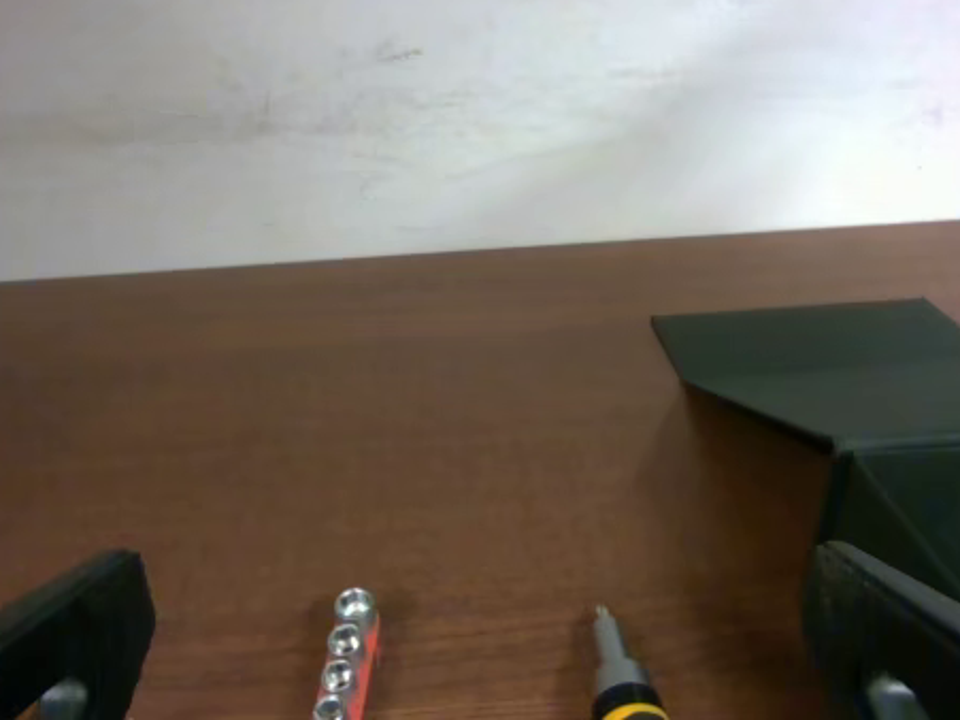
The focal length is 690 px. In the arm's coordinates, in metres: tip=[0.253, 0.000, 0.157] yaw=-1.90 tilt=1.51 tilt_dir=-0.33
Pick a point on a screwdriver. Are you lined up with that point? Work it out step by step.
Screwdriver: at (618, 678)
Going straight down, the gripper lands: below the picture
Error right in the picture ~ 0.041 m
Error up in the picture ~ 0.085 m
Picture right, in the arm's axes = (cos(yaw), sin(yaw)) = (cos(-1.90), sin(-1.90)) = (-0.323, -0.946)
Picture up, in the arm's axes = (-sin(yaw), cos(yaw)) = (0.946, -0.323)
Move = error right * picture right + error up * picture up = 0.041 * (-0.323, -0.946) + 0.085 * (0.946, -0.323) = (0.067, -0.066) m
Goal = tip + move = (0.253, 0.000) + (0.067, -0.066) = (0.320, -0.066) m
Length of the move = sqrt(0.067**2 + (-0.066)**2) = 0.094 m
Lined up (within 0.02 m)? 0.094 >= 0.02, so no
